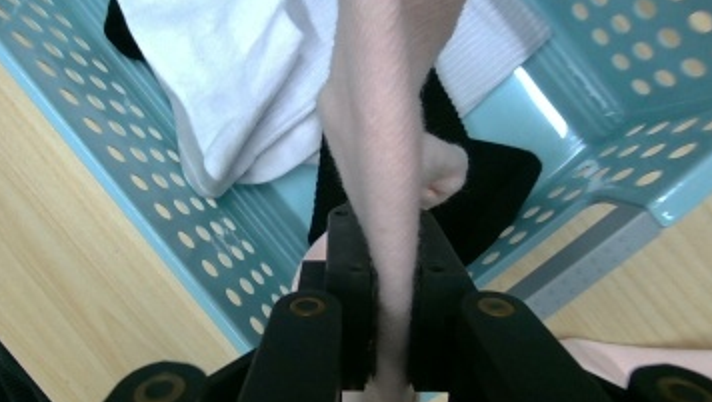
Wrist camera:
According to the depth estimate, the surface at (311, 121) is 21 centimeters from the camera.
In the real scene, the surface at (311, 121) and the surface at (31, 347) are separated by 22 centimeters, point to point.
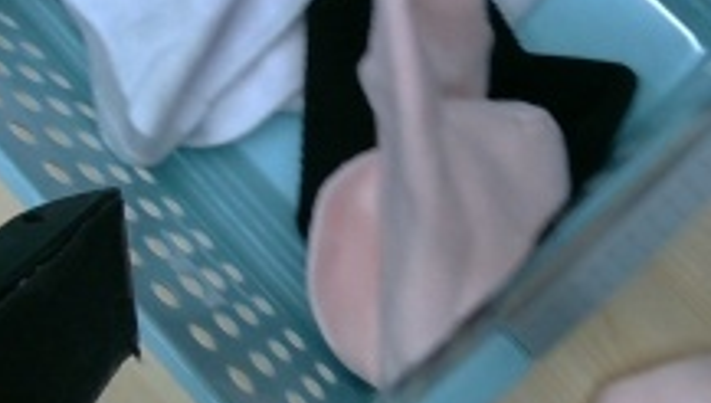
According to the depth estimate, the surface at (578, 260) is 16 centimeters from the camera.
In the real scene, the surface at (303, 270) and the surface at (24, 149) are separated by 10 centimeters, point to point.
